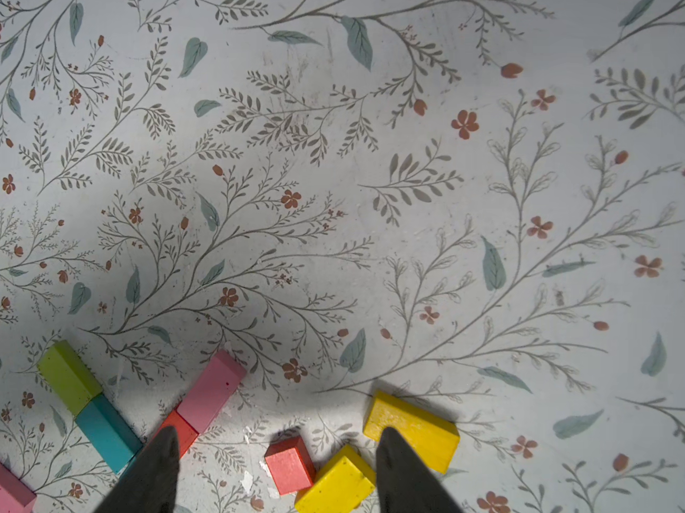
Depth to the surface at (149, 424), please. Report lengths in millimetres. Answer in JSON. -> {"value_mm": 300}
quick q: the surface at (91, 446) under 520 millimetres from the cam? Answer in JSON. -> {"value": true}
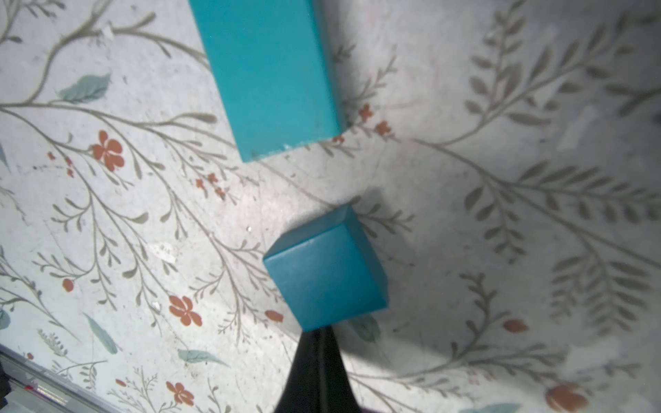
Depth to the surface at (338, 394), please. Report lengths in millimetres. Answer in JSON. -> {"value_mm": 61}
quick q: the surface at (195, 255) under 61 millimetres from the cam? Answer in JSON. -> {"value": false}
